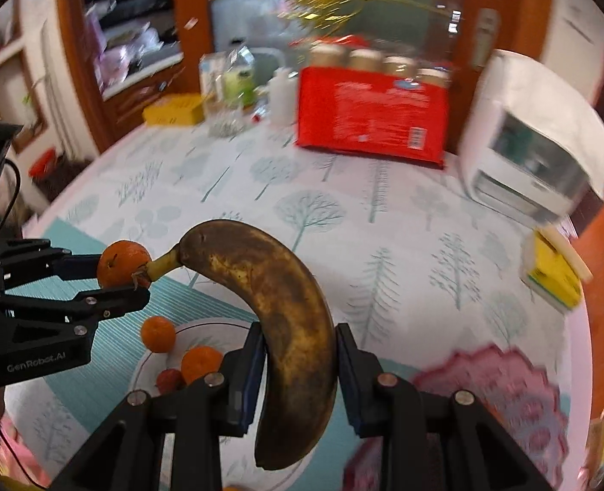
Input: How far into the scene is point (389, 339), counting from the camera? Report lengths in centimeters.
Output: ~25.6 cm
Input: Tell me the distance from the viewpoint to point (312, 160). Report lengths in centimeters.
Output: ~44.5 cm
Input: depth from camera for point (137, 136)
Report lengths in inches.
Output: ~20.8 in
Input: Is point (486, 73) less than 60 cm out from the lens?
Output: yes
